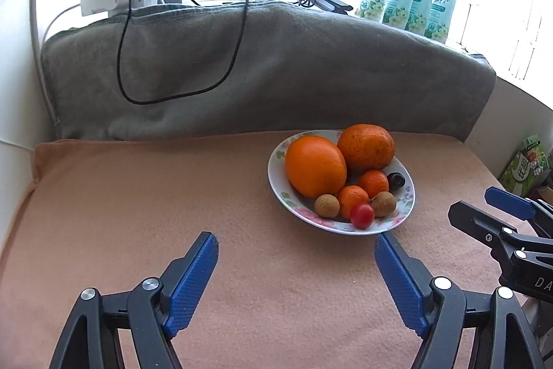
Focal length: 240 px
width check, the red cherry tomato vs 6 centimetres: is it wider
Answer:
No
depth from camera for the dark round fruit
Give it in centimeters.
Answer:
About 27.1 centimetres
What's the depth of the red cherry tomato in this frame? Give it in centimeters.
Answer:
About 22.1 centimetres
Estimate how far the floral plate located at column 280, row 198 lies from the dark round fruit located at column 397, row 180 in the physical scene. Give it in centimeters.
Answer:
About 14.2 centimetres
